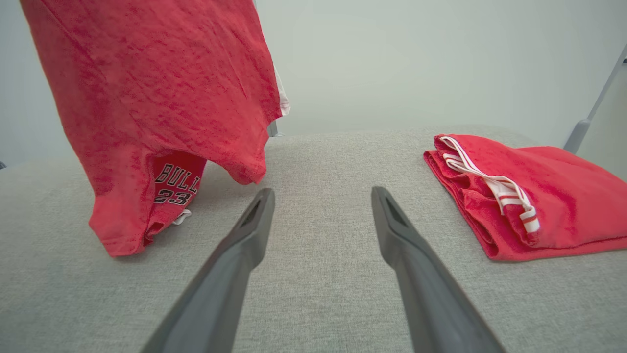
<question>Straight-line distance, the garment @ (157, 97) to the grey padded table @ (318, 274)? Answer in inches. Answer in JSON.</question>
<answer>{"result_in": 7.5}</answer>
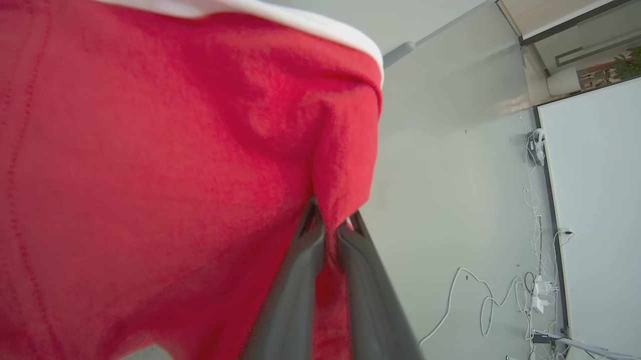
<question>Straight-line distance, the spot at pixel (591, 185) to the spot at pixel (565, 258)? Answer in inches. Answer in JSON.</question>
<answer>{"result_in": 30.7}</answer>
